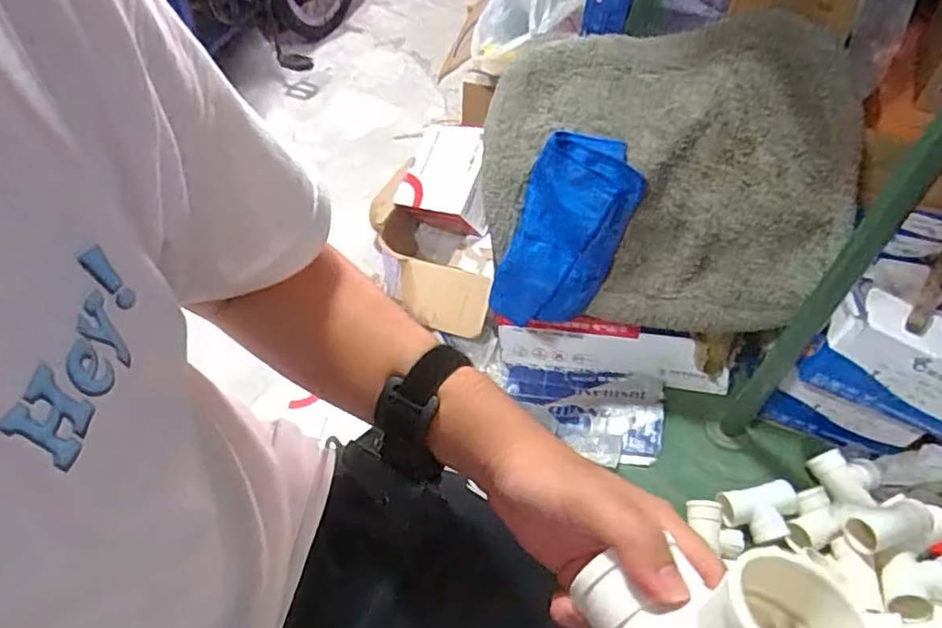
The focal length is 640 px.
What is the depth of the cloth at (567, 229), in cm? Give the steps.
Opposite edges: (602, 137), (536, 324)
Physical size ≈ 31.3 cm
Size in pixels = √((602 - 536)² + (324 - 137)²) = 198 px
Distance from the camera = focal length × physical size / size in pixels = 640 × 31.3 / 198 = 101.2 cm
